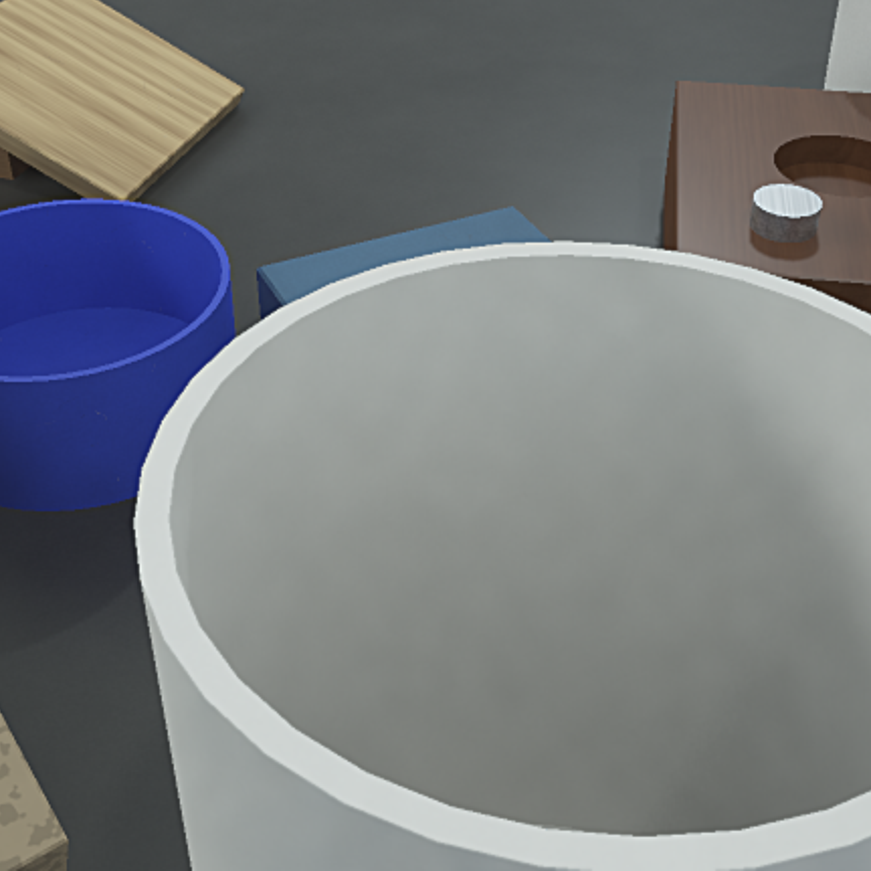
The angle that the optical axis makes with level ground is 39°.
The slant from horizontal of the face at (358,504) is 90°.
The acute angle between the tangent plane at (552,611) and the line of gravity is 0°.
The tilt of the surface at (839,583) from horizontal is 90°.
